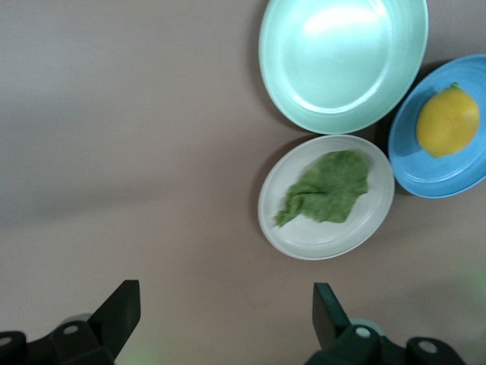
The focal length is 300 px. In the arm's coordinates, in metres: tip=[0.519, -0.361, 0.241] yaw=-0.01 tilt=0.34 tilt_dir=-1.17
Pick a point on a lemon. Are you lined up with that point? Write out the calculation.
Lemon: pixel (448, 123)
Going straight down, the gripper lands at: (210, 161)
Gap right in the image ≈ 0.290 m
Gap up in the image ≈ 0.048 m
Image right, in the arm's axes = (cos(yaw), sin(yaw)) = (cos(-0.01), sin(-0.01)) = (1.000, -0.010)
Image up, in the arm's axes = (-sin(yaw), cos(yaw)) = (0.010, 1.000)
Move = gap right · image right + gap up · image up = 0.290 · (1.000, -0.010) + 0.048 · (0.010, 1.000) = (0.290, 0.045) m
Target = tip + move = (0.519, -0.361) + (0.290, 0.045) = (0.809, -0.316) m
Length of the move = √(0.290² + 0.045²) = 0.293 m
Lined up (within 0.02 m)? 0.293 ≥ 0.02, so no
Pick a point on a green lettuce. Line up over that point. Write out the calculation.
Green lettuce: pixel (324, 195)
Going straight down, the gripper lands at: (210, 161)
Gap right in the image ≈ 0.157 m
Gap up in the image ≈ -0.055 m
Image right, in the arm's axes = (cos(yaw), sin(yaw)) = (cos(-0.01), sin(-0.01)) = (1.000, -0.010)
Image up, in the arm's axes = (-sin(yaw), cos(yaw)) = (0.010, 1.000)
Move = gap right · image right + gap up · image up = 0.157 · (1.000, -0.010) + (-0.055) · (0.010, 1.000) = (0.156, -0.057) m
Target = tip + move = (0.519, -0.361) + (0.156, -0.057) = (0.675, -0.418) m
Length of the move = √(0.156² + (-0.057)²) = 0.166 m
Lined up to begin with (within 0.02 m)? 0.166 ≥ 0.02, so no
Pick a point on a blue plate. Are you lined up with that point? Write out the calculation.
Blue plate: pixel (427, 176)
Going straight down, the gripper lands at: (210, 161)
Gap right in the image ≈ 0.324 m
Gap up in the image ≈ -0.044 m
Image right, in the arm's axes = (cos(yaw), sin(yaw)) = (cos(-0.01), sin(-0.01)) = (1.000, -0.010)
Image up, in the arm's axes = (-sin(yaw), cos(yaw)) = (0.010, 1.000)
Move = gap right · image right + gap up · image up = 0.324 · (1.000, -0.010) + (-0.044) · (0.010, 1.000) = (0.324, -0.047) m
Target = tip + move = (0.519, -0.361) + (0.324, -0.047) = (0.843, -0.408) m
Length of the move = √(0.324² + (-0.047)²) = 0.327 m
Lined up (within 0.02 m)? 0.327 ≥ 0.02, so no
